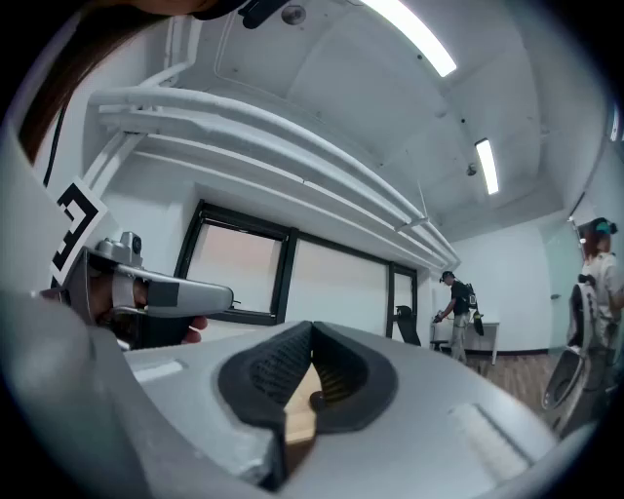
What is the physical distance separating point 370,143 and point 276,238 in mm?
1946

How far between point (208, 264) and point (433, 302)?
3.581 m

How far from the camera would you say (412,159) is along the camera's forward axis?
1.928 m

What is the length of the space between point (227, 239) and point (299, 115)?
5.704ft

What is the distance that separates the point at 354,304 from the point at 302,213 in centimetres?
130.5

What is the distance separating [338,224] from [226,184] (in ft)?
3.580

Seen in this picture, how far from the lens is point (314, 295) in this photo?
5.034 feet

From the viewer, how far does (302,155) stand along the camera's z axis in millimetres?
995

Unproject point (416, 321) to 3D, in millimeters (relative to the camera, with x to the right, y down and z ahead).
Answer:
(1964, 1369, 2294)

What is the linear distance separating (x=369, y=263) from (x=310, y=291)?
103.7 cm

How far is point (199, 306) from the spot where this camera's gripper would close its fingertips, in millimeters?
95

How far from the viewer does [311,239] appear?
5.262 ft

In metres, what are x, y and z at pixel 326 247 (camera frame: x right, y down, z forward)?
(0.150, -0.025, 1.721)

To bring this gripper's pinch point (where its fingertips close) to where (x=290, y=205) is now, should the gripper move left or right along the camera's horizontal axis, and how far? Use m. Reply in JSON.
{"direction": "left", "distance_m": 0.197}

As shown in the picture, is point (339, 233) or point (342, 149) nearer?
point (339, 233)

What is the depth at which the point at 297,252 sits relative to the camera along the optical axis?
5.069ft

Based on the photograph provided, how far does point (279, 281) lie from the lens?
133.1 cm

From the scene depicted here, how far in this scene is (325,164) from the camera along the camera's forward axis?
1057 mm

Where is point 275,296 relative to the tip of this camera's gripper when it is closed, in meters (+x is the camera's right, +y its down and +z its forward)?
(-0.345, 0.389, 1.199)

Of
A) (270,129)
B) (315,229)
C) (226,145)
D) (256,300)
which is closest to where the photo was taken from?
(270,129)

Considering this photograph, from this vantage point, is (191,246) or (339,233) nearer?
(191,246)

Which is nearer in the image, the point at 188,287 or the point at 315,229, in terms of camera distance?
the point at 188,287

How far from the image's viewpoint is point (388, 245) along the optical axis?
73.97 inches

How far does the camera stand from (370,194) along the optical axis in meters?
1.253

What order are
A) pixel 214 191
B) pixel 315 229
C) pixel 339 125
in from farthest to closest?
pixel 339 125
pixel 315 229
pixel 214 191

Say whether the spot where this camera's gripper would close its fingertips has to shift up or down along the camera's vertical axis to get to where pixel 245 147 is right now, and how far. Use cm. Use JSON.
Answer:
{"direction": "up", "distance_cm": 73.2}

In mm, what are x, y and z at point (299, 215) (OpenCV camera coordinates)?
(-120, -295, 1278)
